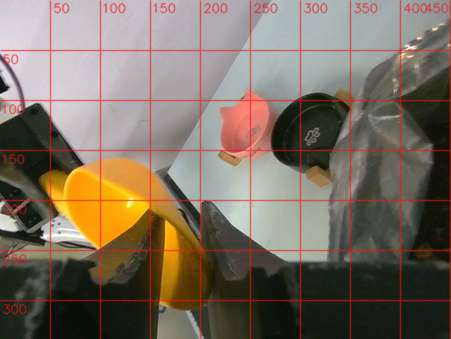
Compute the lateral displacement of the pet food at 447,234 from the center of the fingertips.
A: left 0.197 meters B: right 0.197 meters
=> B
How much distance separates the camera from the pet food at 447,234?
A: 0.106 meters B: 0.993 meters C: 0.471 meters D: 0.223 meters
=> D
